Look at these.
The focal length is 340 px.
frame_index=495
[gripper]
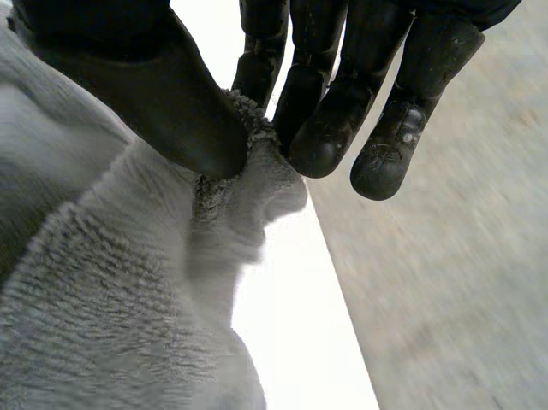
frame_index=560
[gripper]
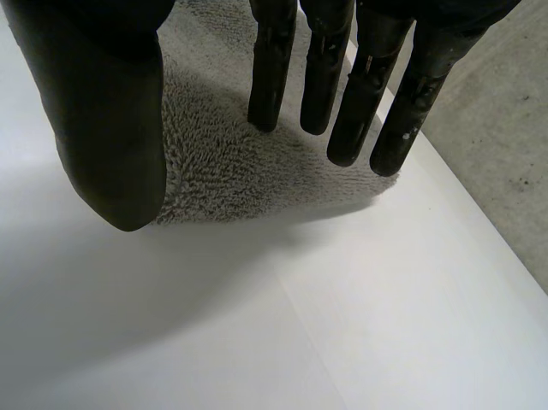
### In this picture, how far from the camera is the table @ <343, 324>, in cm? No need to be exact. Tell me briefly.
Roughly 22 cm from the viewpoint.

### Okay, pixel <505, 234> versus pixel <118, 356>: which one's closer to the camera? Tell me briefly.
That would be pixel <118, 356>.

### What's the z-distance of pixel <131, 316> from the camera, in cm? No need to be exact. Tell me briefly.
It's about 15 cm away.

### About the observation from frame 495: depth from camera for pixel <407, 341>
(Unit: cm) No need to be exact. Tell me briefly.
Roughly 55 cm from the viewpoint.

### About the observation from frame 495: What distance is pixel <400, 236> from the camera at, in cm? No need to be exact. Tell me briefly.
I'd estimate 61 cm.

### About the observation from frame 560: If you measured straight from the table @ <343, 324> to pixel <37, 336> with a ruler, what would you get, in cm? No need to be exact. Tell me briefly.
Around 17 cm.

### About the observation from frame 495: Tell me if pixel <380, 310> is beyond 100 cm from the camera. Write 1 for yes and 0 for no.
0

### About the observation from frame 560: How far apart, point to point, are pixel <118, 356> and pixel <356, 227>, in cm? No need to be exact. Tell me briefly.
21 cm

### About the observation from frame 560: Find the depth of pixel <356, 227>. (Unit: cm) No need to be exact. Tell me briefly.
It's 29 cm away.

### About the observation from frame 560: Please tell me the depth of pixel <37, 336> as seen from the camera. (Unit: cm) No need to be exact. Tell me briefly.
Depth: 13 cm.

